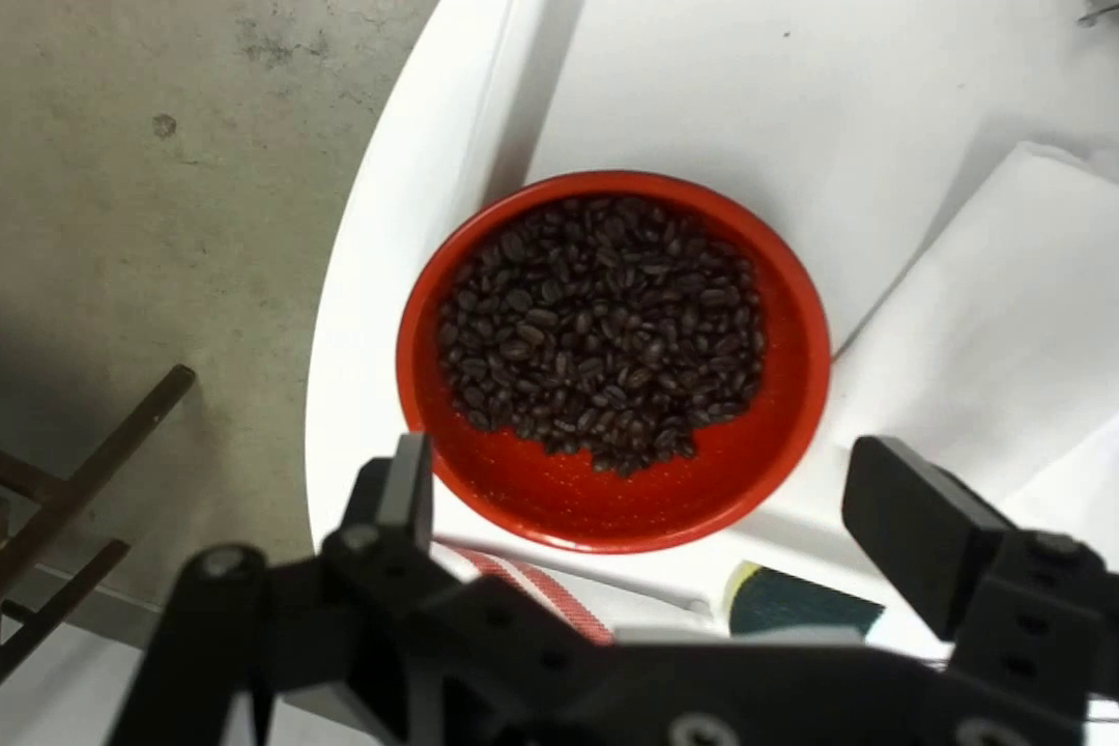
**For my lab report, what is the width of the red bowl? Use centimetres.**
16 cm.

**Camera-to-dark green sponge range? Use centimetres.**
37 cm.

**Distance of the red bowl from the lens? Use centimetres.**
33 cm.

